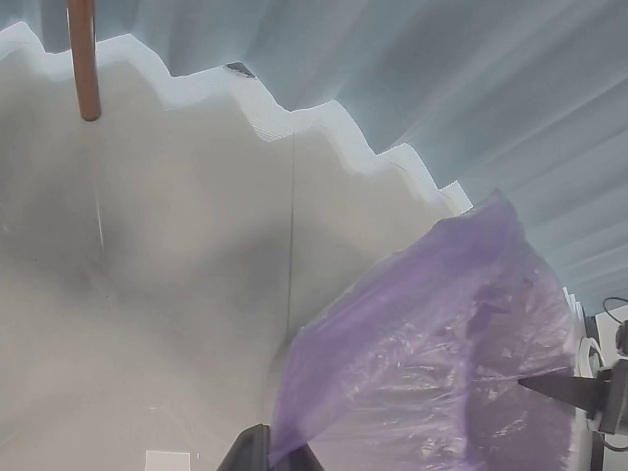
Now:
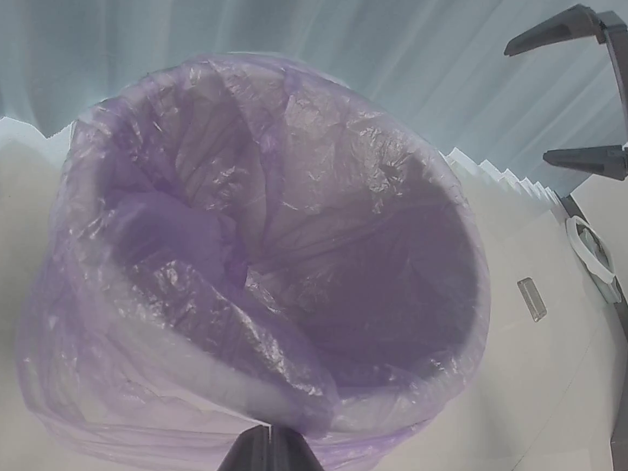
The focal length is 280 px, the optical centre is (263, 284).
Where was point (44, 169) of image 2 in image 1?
[157, 106]
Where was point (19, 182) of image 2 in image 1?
[127, 107]
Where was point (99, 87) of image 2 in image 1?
[240, 47]
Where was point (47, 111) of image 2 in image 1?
[182, 50]
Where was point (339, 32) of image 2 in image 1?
[475, 99]
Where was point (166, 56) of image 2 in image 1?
[328, 53]
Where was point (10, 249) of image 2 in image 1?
[100, 174]
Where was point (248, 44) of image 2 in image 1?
[397, 75]
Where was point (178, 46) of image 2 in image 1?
[342, 49]
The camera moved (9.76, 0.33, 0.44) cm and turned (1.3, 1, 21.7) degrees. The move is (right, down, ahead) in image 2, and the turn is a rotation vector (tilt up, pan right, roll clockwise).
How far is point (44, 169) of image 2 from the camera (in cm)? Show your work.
In image 1: (157, 106)
Lens distortion: too large to triangulate
Depth by eye ≈ 35.1 cm
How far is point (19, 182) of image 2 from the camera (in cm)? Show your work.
In image 1: (127, 107)
Lens distortion: too large to triangulate
Depth by eye ≈ 32.9 cm
